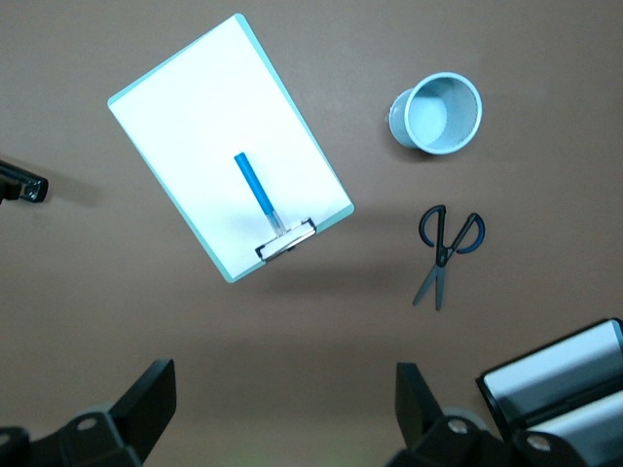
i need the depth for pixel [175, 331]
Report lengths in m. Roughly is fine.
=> 0.59 meters
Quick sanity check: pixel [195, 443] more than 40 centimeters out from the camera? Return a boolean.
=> true
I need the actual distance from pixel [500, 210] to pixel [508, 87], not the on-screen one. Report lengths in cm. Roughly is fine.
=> 17 centimeters
